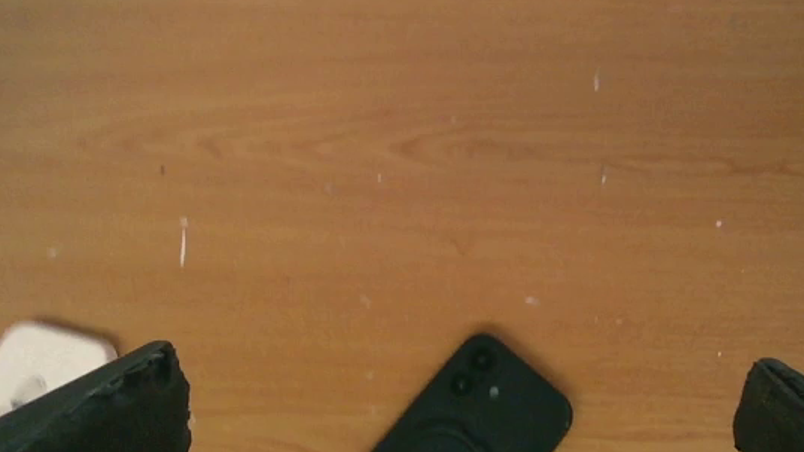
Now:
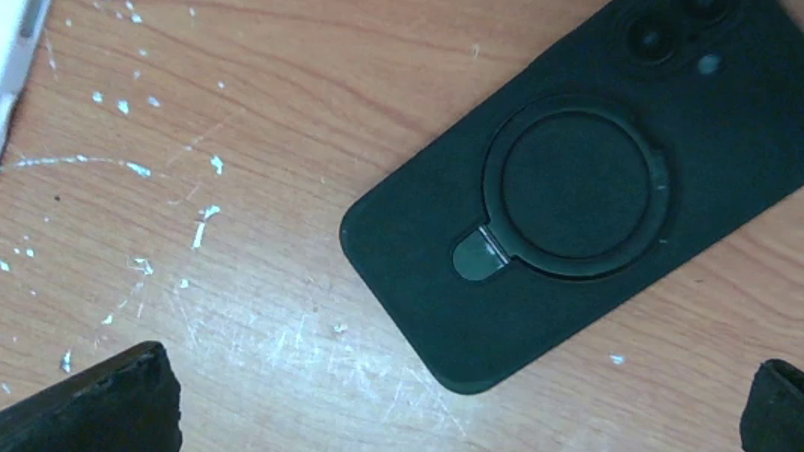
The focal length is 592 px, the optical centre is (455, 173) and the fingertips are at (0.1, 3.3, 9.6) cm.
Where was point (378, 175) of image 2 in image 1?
out of view
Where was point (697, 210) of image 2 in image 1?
out of view
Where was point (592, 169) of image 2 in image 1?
out of view
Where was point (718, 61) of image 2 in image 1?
[498, 389]
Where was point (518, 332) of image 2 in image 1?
out of view
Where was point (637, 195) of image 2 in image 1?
out of view
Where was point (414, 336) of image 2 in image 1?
out of view
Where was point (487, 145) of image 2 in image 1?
out of view
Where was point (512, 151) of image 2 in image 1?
out of view
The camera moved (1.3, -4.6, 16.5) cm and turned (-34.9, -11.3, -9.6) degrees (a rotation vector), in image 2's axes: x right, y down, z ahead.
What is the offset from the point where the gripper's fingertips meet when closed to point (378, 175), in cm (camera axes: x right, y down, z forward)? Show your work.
Match in image 1: out of view, so can't triangulate
Depth ≈ 20.3 cm
Right of the camera = (x - centre x) · depth / focal length = (378 - 455) · 20.3 / 592 = -2.6 cm
Down from the camera = (y - centre y) · depth / focal length = (175 - 173) · 20.3 / 592 = 0.1 cm
Offset = (right, down, depth) - fingertips = (-2.6, 0.1, 20.3) - (0.1, 3.3, 9.6) = (-2.7, -3.2, 10.7) cm
Between the fingers? no
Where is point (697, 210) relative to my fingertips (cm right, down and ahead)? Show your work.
Match in image 1: out of view, so can't triangulate
Depth ≈ 17.1 cm
Right of the camera = (x - centre x) · depth / focal length = (697 - 455) · 17.1 / 592 = 7.0 cm
Down from the camera = (y - centre y) · depth / focal length = (210 - 173) · 17.1 / 592 = 1.1 cm
Offset = (right, down, depth) - fingertips = (7.0, 1.1, 17.1) - (0.1, 3.3, 9.6) = (6.9, -2.2, 7.5) cm
Between the fingers? no
